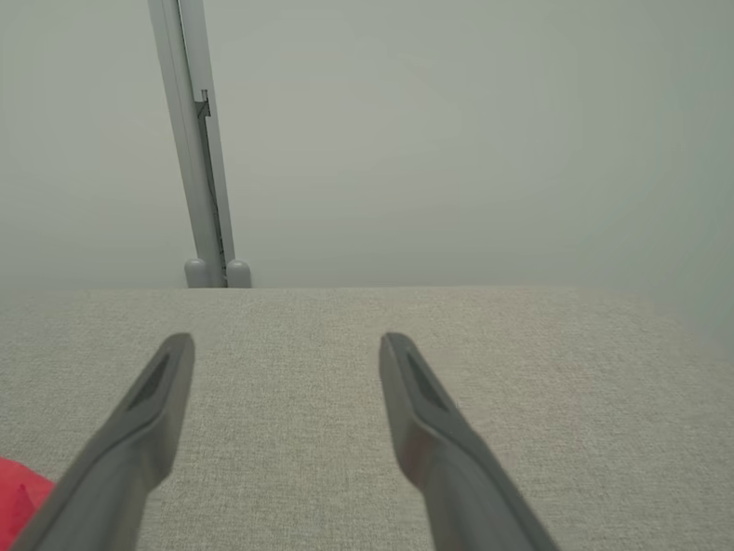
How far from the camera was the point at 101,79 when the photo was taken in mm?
595

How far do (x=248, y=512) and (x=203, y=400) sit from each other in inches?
3.52

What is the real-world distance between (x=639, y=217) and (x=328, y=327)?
0.567m

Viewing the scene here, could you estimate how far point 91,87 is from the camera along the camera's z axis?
59.8cm

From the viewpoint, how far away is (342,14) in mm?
585

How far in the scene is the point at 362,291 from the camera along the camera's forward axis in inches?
17.62

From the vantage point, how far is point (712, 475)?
28.0cm

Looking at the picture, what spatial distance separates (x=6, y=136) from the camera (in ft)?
2.008

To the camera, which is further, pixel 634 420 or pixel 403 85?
pixel 403 85

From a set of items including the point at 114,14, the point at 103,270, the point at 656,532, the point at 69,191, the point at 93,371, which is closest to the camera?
the point at 656,532

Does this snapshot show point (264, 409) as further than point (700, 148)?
No

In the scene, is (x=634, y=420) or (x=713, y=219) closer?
(x=634, y=420)

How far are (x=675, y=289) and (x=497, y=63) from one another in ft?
1.529

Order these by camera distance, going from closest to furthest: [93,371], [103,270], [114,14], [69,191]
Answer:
1. [93,371]
2. [114,14]
3. [69,191]
4. [103,270]

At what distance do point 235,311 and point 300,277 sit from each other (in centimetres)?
37.6

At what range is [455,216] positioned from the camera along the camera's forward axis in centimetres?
73.0

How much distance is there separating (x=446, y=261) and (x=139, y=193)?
499 millimetres

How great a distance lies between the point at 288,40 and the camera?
1.946ft

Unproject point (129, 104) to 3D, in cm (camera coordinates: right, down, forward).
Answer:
(-33.6, -24.6, 61.7)

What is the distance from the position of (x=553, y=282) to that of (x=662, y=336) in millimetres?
391

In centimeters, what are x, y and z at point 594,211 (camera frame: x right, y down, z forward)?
(32.2, -9.0, 73.6)

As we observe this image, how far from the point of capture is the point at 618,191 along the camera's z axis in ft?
2.365

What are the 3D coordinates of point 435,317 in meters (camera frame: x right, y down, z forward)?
(0.056, 0.036, 0.405)
